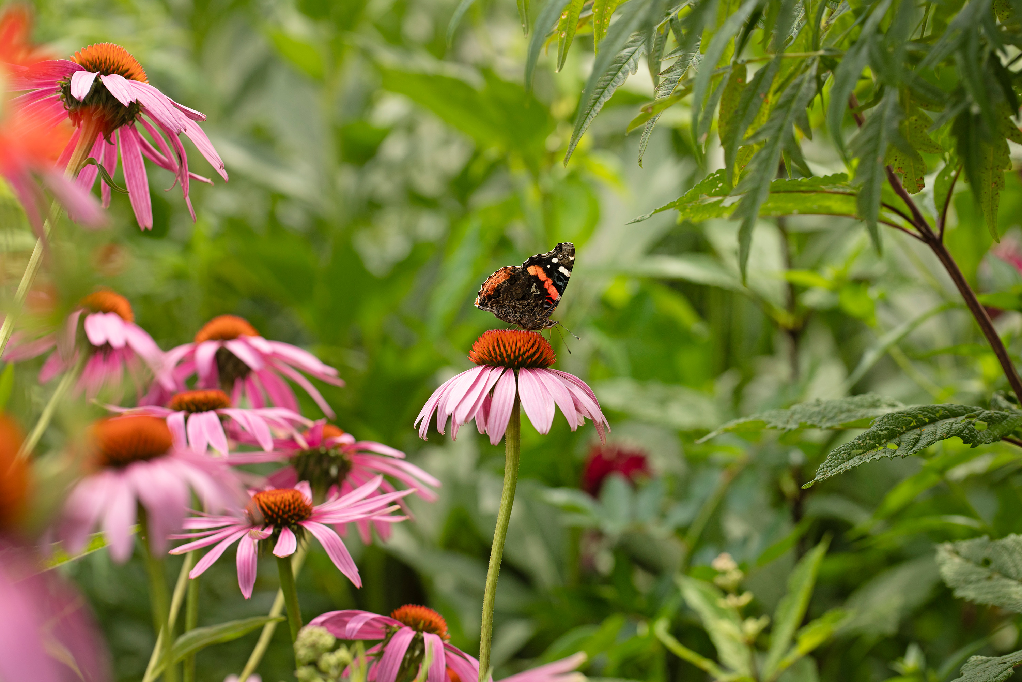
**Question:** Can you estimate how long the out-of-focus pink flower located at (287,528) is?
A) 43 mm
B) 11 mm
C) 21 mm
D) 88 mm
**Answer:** D) 88 mm

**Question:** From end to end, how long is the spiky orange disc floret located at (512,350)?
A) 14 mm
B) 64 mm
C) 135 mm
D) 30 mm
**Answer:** D) 30 mm

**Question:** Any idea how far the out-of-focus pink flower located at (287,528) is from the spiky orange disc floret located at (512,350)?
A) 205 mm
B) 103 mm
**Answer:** B) 103 mm

